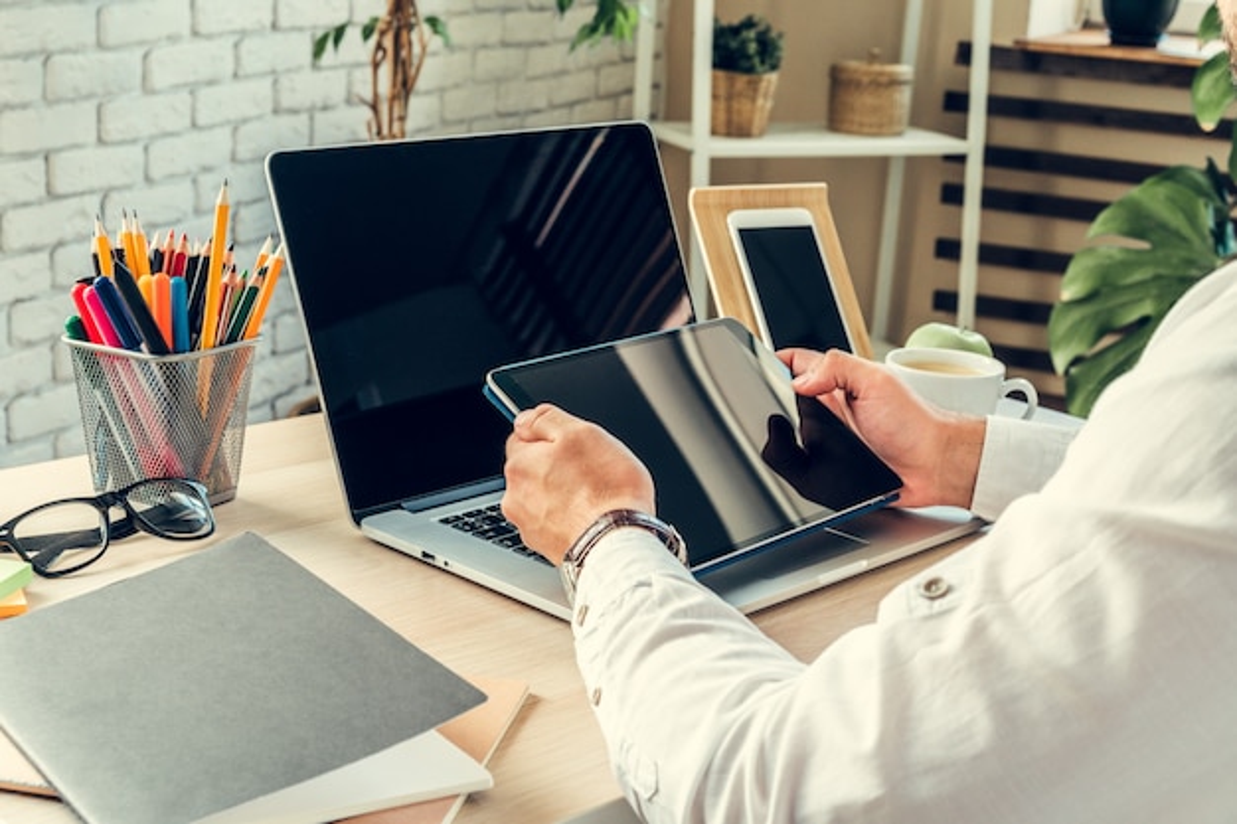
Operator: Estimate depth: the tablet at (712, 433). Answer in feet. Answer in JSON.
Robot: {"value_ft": 4.4}
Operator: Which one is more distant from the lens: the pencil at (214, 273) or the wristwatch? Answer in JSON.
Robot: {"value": "pencil"}
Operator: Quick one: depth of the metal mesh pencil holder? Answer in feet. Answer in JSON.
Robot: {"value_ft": 4.5}
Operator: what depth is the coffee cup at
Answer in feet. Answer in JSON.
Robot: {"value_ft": 4.9}
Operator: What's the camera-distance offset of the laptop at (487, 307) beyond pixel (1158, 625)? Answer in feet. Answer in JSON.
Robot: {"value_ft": 1.6}
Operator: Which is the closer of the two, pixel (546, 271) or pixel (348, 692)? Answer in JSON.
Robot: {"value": "pixel (348, 692)"}
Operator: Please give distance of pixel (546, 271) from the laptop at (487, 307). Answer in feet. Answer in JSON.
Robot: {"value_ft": 0.2}
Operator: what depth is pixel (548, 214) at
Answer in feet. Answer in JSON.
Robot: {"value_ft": 4.9}
